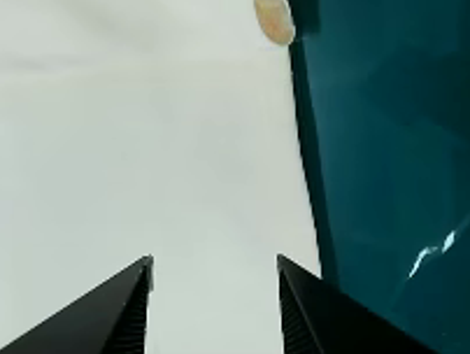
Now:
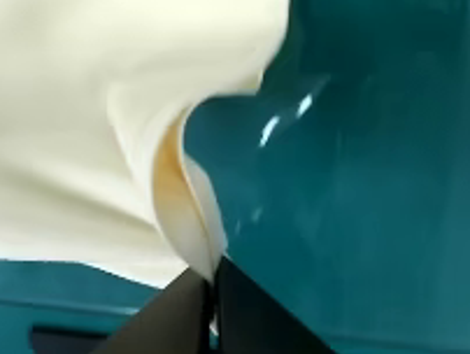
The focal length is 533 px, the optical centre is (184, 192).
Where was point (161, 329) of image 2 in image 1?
on the gripper
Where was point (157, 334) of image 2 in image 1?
on the gripper
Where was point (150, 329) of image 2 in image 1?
on the gripper
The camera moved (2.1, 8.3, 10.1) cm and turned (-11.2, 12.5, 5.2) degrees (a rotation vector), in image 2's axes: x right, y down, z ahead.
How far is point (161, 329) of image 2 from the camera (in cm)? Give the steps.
Match in image 1: it moves with the camera, so can't triangulate
Depth ≈ 11.5 cm
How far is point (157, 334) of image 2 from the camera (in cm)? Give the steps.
Match in image 1: it moves with the camera, so can't triangulate
Depth ≈ 11.3 cm
